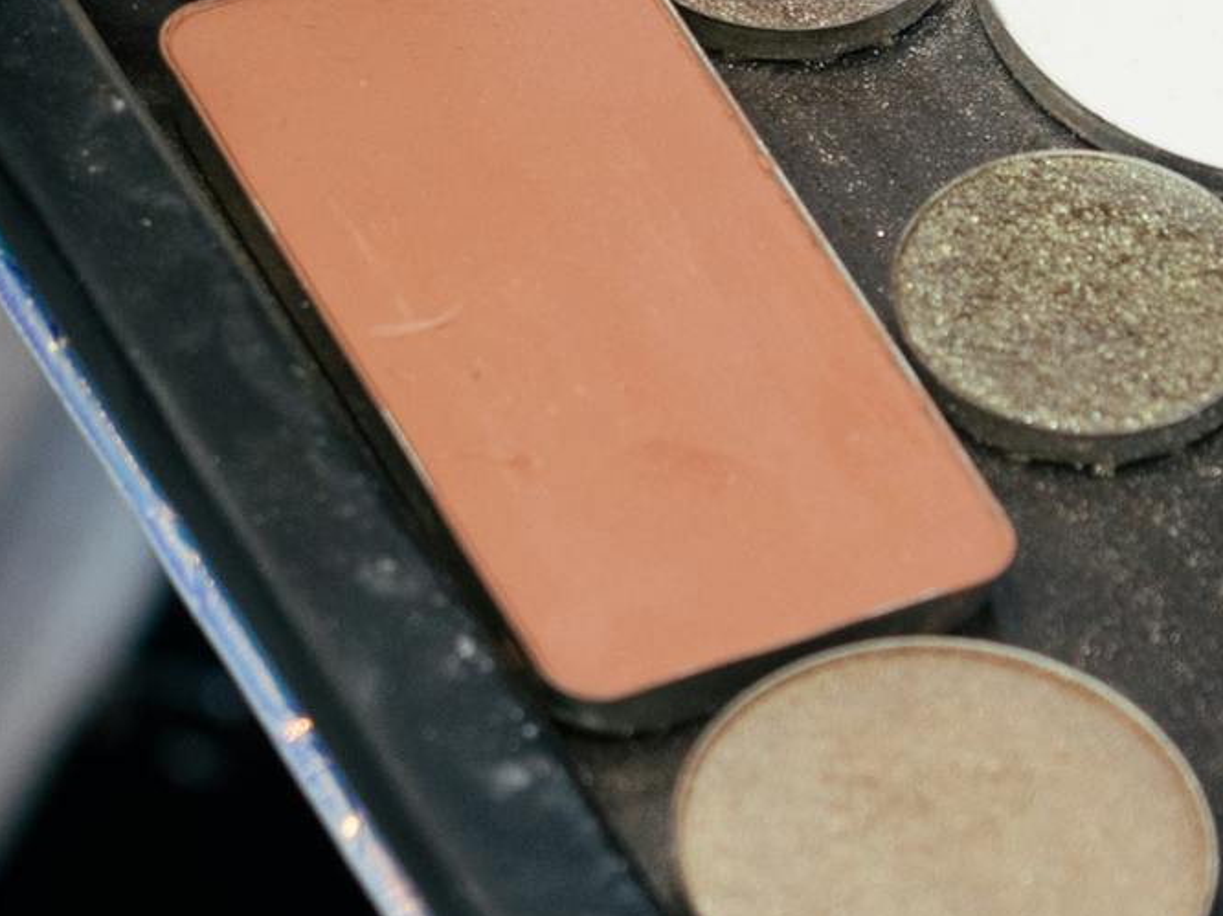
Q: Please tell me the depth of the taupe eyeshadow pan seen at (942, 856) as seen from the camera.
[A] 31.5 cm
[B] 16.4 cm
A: [A] 31.5 cm
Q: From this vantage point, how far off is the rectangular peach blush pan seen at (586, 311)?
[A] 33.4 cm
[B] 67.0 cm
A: [A] 33.4 cm
